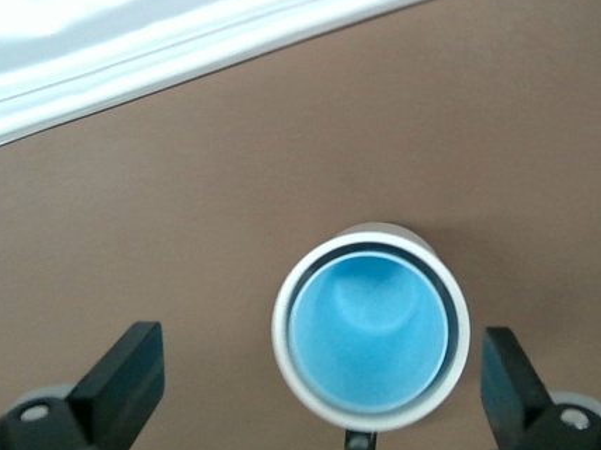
Q: Based on the wrist camera image, which vertical direction must the end effector shift to point directly at the white mug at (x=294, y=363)?
A) up B) down
Answer: B
Before grasping the white mug, does the gripper need to go left?
A) No B) Yes
Answer: B
sideways move needed to align with the blue cup? In inches, please.
Answer: Right: 0.6 in
